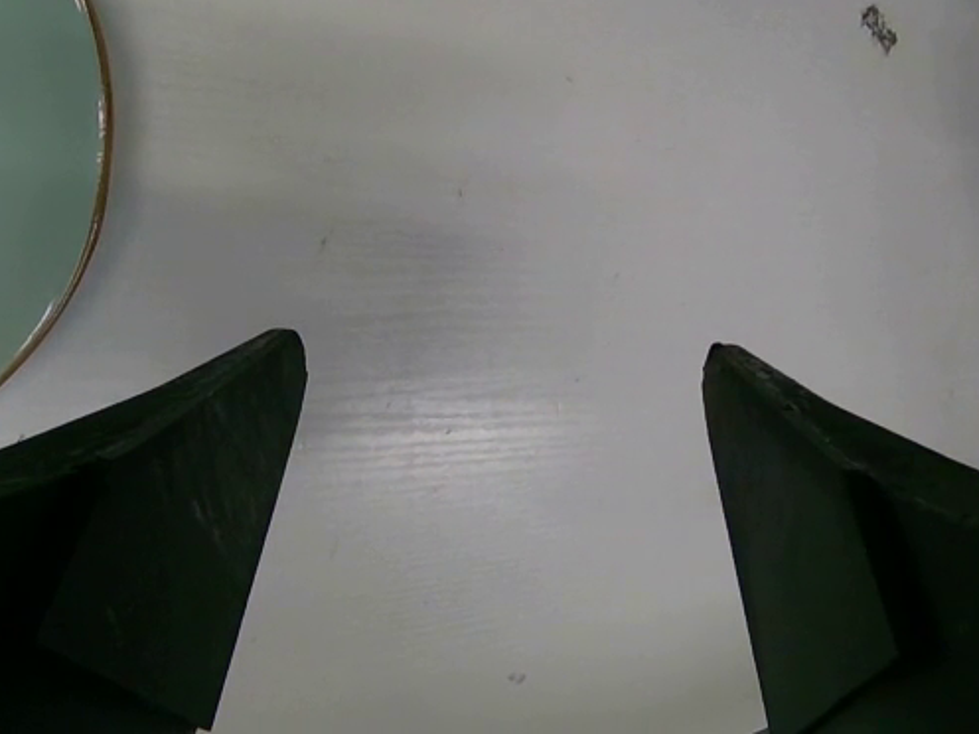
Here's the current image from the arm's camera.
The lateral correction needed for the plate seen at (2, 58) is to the left.
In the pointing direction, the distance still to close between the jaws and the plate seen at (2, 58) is 75 mm.
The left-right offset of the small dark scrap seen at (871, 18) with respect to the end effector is 162 mm right.
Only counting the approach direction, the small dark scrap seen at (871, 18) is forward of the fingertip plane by 237 mm.
